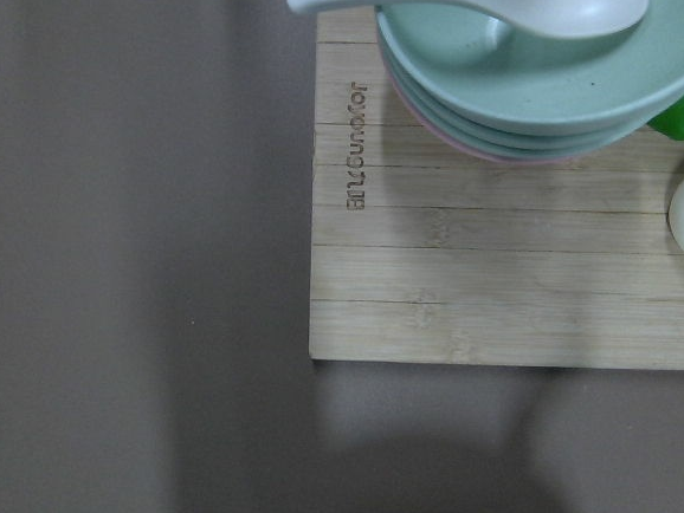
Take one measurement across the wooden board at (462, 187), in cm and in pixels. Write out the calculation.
Physical size ≈ 19.7 cm
Endpoints: (313, 183), (671, 193)
Apparent size = √((671 - 313)² + (193 - 183)²) = 358 px
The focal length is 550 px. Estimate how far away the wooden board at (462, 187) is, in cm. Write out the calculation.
Distance from the camera = focal length · physical size / apparent size = 550 · 19.7 / 358 = 30.3 cm
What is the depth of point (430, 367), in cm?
32.0
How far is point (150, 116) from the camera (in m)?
0.323
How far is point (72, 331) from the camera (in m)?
0.325
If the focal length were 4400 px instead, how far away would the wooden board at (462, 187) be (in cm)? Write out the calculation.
Distance from the camera = focal length · physical size / apparent size = 4400 · 19.7 / 358 = 242.1 cm
